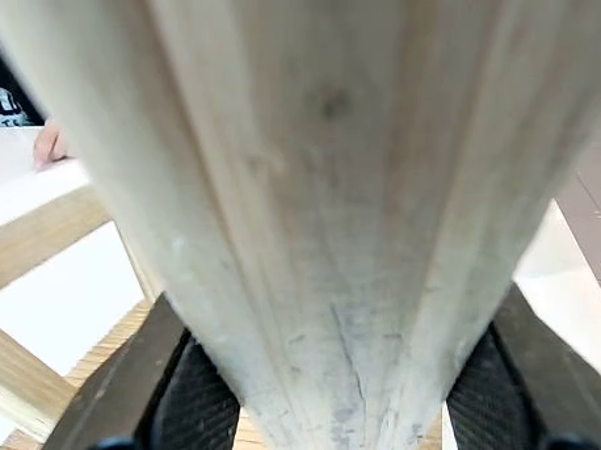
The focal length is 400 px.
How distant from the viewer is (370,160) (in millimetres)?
42

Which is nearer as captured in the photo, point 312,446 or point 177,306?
point 177,306

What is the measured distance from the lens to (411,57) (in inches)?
1.40

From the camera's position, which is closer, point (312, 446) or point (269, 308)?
point (269, 308)

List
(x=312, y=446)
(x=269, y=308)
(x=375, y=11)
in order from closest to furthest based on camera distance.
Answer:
(x=375, y=11), (x=269, y=308), (x=312, y=446)

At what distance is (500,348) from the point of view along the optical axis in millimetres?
58

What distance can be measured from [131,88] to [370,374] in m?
0.05

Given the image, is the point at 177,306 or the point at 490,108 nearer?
the point at 490,108

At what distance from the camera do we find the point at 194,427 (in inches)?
2.52

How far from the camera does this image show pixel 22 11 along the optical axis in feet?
0.12

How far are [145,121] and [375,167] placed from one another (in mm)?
24

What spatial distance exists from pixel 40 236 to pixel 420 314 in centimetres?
22.9

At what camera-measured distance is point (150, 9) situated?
3.6cm

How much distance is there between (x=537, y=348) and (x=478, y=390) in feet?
0.04

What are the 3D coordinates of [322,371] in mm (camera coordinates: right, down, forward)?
(4, 24, 64)

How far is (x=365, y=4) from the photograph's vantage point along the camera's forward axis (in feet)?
0.11

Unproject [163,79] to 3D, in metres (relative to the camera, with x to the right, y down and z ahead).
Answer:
(-0.013, -0.014, 0.039)

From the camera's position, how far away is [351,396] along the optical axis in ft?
0.23

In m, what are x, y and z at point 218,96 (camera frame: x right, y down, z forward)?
(-0.008, -0.012, 0.039)

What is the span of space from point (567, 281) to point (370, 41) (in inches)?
14.65

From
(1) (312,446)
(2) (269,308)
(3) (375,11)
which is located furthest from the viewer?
(1) (312,446)

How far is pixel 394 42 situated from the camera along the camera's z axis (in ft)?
0.11
